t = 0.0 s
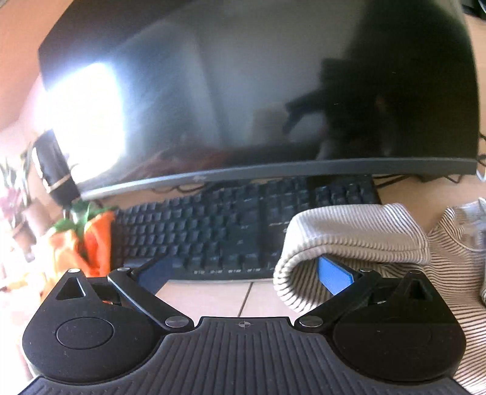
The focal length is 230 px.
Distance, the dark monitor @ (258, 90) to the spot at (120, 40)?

They're about 22.3 centimetres apart.

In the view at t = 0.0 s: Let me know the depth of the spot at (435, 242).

Somewhere near 21.0 centimetres.

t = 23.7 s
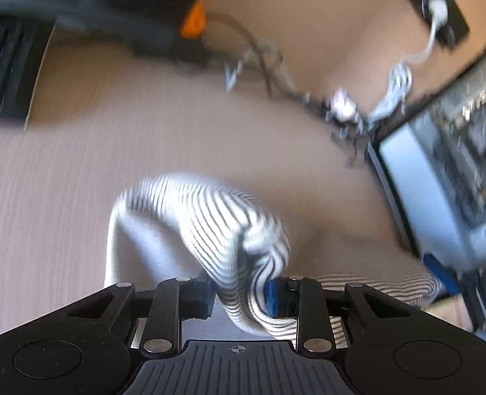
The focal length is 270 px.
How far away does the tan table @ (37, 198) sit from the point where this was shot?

The tan table @ (37, 198) sits about 16.6 centimetres away.

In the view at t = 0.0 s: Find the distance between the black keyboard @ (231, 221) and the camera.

The black keyboard @ (231, 221) sits about 29.5 centimetres away.

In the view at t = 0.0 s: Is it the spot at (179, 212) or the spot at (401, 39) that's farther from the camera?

The more distant is the spot at (179, 212).

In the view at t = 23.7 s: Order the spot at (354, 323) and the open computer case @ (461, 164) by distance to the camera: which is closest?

The spot at (354, 323).

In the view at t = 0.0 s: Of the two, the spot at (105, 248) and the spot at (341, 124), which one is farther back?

The spot at (105, 248) is farther.

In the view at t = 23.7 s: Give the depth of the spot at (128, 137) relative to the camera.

I'd estimate 24.2 centimetres.

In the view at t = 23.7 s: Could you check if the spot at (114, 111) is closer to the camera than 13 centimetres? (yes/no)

no

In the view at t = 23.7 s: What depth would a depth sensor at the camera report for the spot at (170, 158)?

Looks like 25.9 centimetres.

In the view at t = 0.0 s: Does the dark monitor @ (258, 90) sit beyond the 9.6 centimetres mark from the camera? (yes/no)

yes

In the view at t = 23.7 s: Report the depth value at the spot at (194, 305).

I'd say 9.5 centimetres.

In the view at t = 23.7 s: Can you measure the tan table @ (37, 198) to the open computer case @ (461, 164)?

The distance is about 63.3 centimetres.

